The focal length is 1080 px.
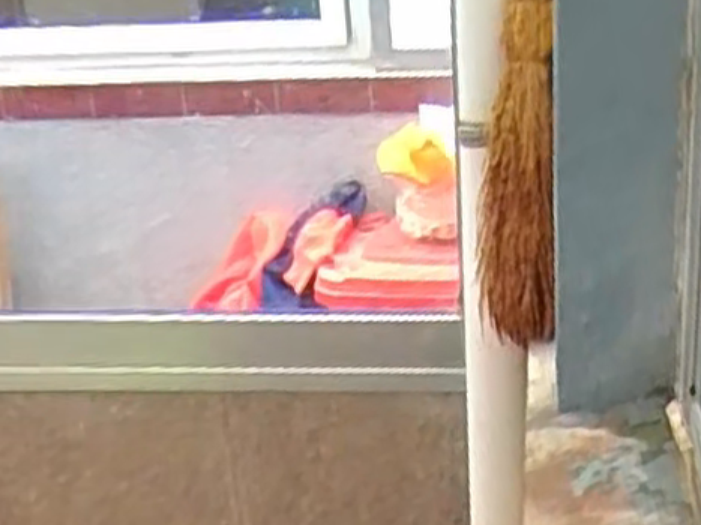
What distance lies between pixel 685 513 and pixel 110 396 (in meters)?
0.880

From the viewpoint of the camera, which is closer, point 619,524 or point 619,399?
point 619,524

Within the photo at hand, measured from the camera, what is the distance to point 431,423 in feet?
4.361

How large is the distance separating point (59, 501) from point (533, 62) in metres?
0.890

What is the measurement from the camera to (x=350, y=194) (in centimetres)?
216.0

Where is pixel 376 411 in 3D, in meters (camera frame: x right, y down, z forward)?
(0.032, 0.184, 1.334)

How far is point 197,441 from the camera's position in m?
1.399

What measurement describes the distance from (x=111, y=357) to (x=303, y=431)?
0.256 meters

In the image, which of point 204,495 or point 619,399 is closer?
point 619,399

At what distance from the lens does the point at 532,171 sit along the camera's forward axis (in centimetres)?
98.5

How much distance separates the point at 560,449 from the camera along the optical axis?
803 mm

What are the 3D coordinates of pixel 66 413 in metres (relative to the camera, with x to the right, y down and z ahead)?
(-0.361, 0.194, 1.421)

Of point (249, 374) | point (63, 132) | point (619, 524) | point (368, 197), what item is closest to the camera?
point (619, 524)

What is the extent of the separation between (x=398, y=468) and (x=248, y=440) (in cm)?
19.4

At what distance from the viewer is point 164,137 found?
7.715 ft

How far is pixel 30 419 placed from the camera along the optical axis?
1.437 metres

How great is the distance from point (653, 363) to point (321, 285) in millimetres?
1266

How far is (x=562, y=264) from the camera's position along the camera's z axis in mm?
851

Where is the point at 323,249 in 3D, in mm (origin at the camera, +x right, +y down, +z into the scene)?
(-50, -24, 2066)

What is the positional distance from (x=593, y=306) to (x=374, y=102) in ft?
5.564

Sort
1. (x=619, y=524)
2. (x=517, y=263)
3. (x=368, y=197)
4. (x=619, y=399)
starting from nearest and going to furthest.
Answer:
(x=619, y=524) < (x=619, y=399) < (x=517, y=263) < (x=368, y=197)

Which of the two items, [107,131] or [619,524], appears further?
[107,131]

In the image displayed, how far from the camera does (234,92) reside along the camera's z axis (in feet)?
7.833
